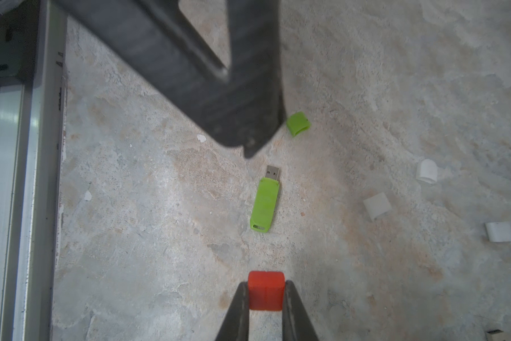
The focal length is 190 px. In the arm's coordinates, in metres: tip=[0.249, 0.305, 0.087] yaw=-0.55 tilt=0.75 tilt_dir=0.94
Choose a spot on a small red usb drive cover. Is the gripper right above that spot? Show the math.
Small red usb drive cover: at (266, 290)
Spot straight below the gripper: (265, 289)
Error right in the image ~ -0.001 m
Error up in the image ~ 0.003 m
Image right, in the arm's axes = (cos(yaw), sin(yaw)) = (cos(-0.55), sin(-0.55)) = (0.853, -0.523)
Image up, in the arm's axes = (-sin(yaw), cos(yaw)) = (0.523, 0.853)
Move = error right * image right + error up * image up = -0.001 * (0.853, -0.523) + 0.003 * (0.523, 0.853) = (0.001, 0.003) m
New position = tip + move = (0.249, 0.305) + (0.001, 0.003) = (0.250, 0.308) m
Length of the move = sqrt(0.001**2 + 0.003**2) = 0.003 m
Lined up (within 0.02 m)? 0.003 < 0.02, so yes
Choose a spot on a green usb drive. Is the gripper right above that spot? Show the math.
Green usb drive: at (266, 203)
Spot straight below the gripper: (265, 289)
Error right in the image ~ 0.005 m
Error up in the image ~ 0.050 m
Image right, in the arm's axes = (cos(yaw), sin(yaw)) = (cos(-0.55), sin(-0.55)) = (0.853, -0.523)
Image up, in the arm's axes = (-sin(yaw), cos(yaw)) = (0.523, 0.853)
Move = error right * image right + error up * image up = 0.005 * (0.853, -0.523) + 0.050 * (0.523, 0.853) = (0.030, 0.040) m
New position = tip + move = (0.249, 0.305) + (0.030, 0.040) = (0.279, 0.345) m
Length of the move = sqrt(0.030**2 + 0.040**2) = 0.050 m
Lined up (within 0.02 m)? 0.050 >= 0.02, so no
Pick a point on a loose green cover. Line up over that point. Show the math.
Loose green cover: at (297, 124)
Spot straight below the gripper: (265, 289)
Error right in the image ~ 0.036 m
Error up in the image ~ 0.124 m
Image right, in the arm's axes = (cos(yaw), sin(yaw)) = (cos(-0.55), sin(-0.55)) = (0.853, -0.523)
Image up, in the arm's axes = (-sin(yaw), cos(yaw)) = (0.523, 0.853)
Move = error right * image right + error up * image up = 0.036 * (0.853, -0.523) + 0.124 * (0.523, 0.853) = (0.096, 0.087) m
New position = tip + move = (0.249, 0.305) + (0.096, 0.087) = (0.345, 0.392) m
Length of the move = sqrt(0.096**2 + 0.087**2) = 0.130 m
Lined up before moving (within 0.02 m)? 0.130 >= 0.02, so no
